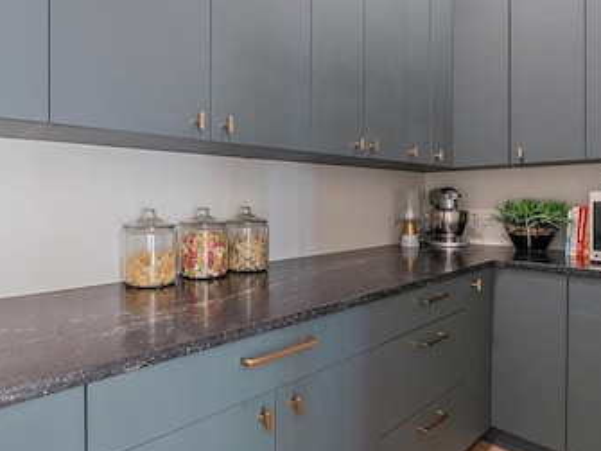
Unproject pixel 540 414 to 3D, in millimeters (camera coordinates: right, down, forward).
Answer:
(1051, 832, 2152)

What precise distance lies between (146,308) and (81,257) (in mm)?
378

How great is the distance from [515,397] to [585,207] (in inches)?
41.2

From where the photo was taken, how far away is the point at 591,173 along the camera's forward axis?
2514 millimetres

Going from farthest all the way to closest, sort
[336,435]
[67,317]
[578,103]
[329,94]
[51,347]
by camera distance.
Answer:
1. [578,103]
2. [329,94]
3. [336,435]
4. [67,317]
5. [51,347]

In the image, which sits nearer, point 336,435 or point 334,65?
point 336,435

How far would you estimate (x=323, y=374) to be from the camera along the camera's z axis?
1.27 meters

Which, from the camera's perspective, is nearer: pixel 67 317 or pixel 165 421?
pixel 165 421

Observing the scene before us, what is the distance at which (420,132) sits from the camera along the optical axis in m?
2.35

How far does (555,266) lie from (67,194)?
2.00 metres

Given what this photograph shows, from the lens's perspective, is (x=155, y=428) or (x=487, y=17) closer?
(x=155, y=428)

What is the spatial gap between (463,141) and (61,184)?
210 cm

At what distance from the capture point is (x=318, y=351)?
4.10 feet

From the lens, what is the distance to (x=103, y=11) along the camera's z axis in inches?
42.2

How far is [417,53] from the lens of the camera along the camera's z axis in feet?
7.59

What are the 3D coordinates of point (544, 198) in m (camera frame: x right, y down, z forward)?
(1.34, -0.16, 2.65)

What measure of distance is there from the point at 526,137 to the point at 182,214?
5.94ft

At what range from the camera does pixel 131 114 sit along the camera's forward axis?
1150 mm

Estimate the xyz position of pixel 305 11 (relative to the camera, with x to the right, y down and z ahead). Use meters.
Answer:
(0.01, -0.80, 1.64)

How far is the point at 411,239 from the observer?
2.69 m

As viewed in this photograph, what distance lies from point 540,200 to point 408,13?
4.18 ft

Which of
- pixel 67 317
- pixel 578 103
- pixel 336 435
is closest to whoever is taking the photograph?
pixel 67 317

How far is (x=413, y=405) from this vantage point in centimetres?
168
